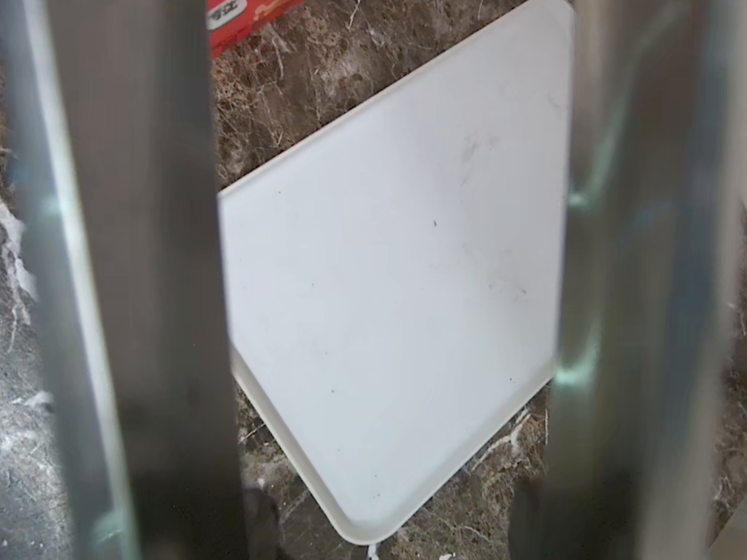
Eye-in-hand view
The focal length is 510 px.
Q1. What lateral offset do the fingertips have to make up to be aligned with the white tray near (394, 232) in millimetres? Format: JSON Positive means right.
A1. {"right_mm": -3}

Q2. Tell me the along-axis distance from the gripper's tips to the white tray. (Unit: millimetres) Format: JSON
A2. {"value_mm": 282}

